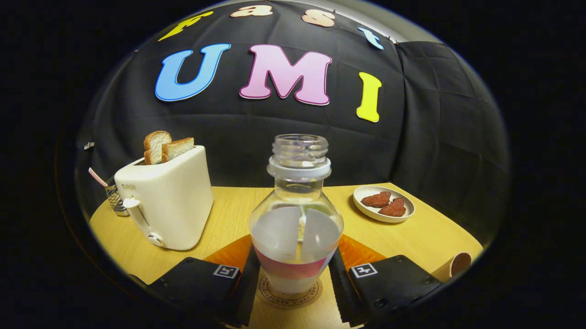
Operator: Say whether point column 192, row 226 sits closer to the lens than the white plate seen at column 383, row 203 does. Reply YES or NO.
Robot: YES
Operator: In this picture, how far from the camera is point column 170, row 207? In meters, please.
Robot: Around 0.140 m
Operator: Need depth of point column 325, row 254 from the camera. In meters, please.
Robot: Around 0.081 m
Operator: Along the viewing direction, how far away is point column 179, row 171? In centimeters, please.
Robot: Around 17.1 cm
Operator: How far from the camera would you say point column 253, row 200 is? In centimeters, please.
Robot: Around 38.1 cm
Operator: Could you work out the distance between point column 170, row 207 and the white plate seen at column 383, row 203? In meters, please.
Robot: Around 0.470 m
